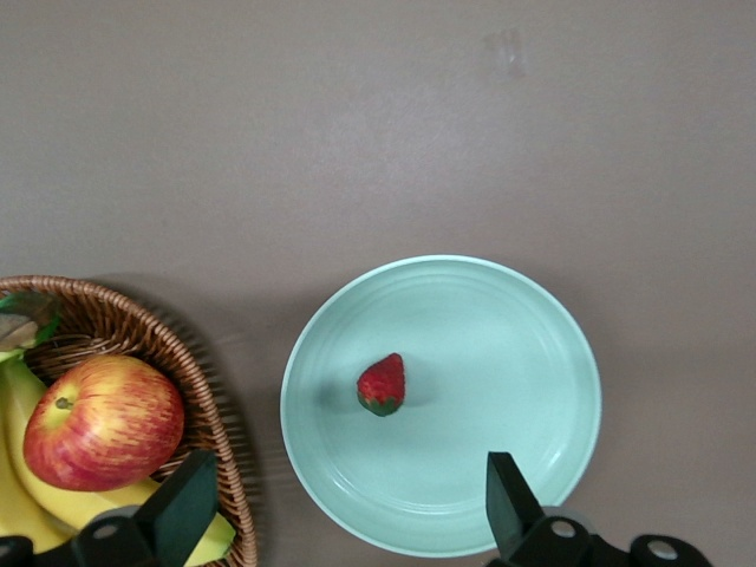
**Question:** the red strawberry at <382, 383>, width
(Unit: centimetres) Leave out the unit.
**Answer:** 2.8

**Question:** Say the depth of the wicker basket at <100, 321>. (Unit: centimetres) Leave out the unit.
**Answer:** 28.2

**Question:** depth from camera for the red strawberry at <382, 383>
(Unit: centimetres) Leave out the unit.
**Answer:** 26.9

